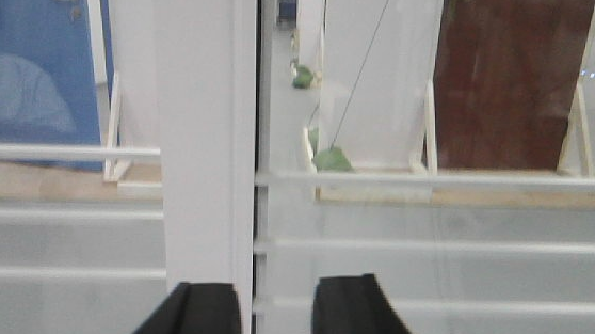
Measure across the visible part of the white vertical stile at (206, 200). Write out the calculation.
True size ≈ 7.9 cm
Opposite edges: (163, 200), (253, 200)
Apparent size = 253 - 163 = 90 px
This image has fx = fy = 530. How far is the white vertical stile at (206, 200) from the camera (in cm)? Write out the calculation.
Distance = focal length · true size / apparent size = 530 · 7.9 / 90 = 46.5 cm
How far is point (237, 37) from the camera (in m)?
0.42
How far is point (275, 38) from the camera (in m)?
0.49
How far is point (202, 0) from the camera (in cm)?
42.7
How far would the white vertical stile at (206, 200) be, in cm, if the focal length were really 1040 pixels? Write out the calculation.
Distance = focal length · true size / apparent size = 1040 · 7.9 / 90 = 91.3 cm
